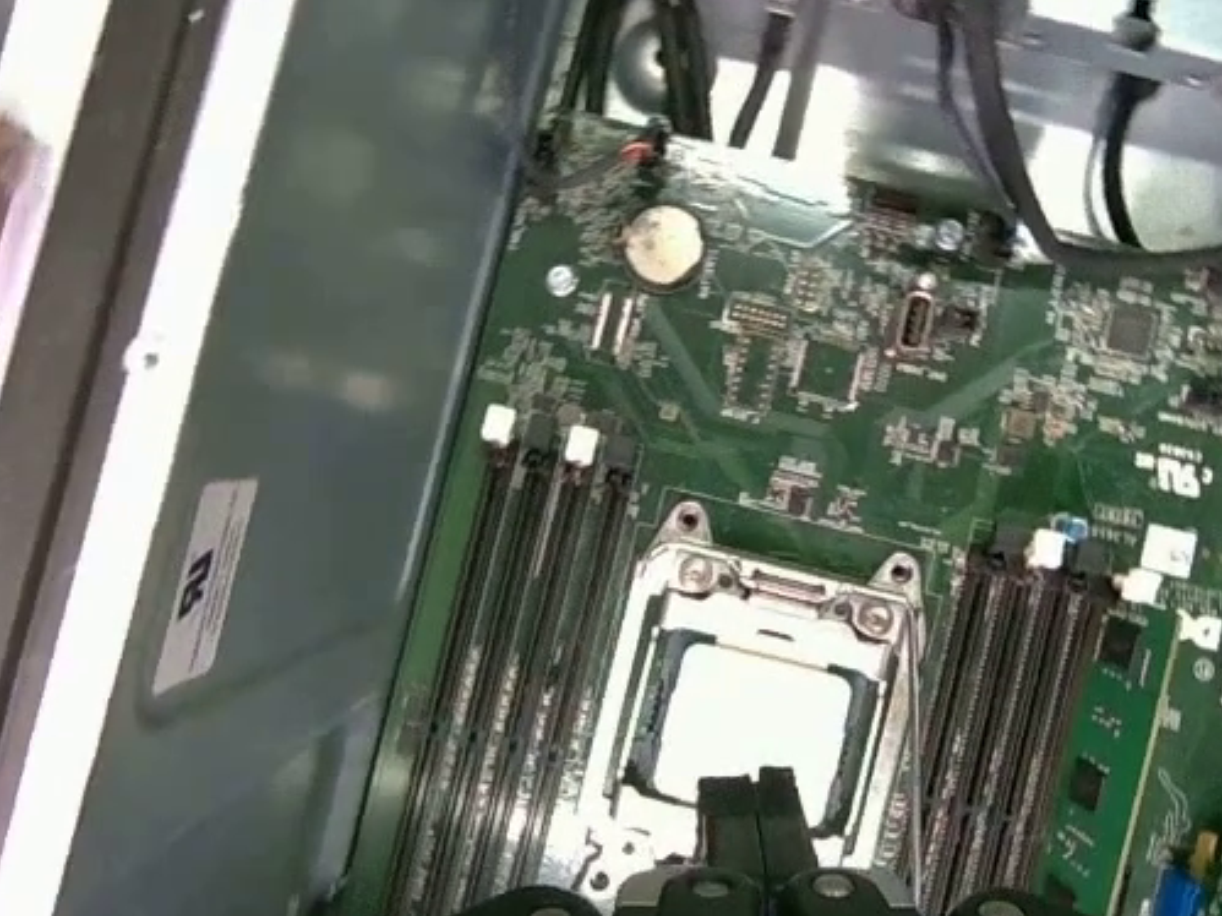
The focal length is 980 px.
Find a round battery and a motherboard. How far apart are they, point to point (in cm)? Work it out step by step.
Round battery: at (664, 241), depth: about 24.5 cm
Motherboard: at (848, 378), depth: about 25.0 cm
Difference across the image: about 5.8 cm
Depth difference = 25.0 - 24.5 = 0.5 cm
Straight-line distance = sqrt(difference across the image^2 + depth difference^2) = sqrt(5.8^2 + 0.5^2) = 5.8 cm
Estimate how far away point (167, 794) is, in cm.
14.2
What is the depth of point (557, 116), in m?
0.251
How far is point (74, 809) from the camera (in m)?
0.098
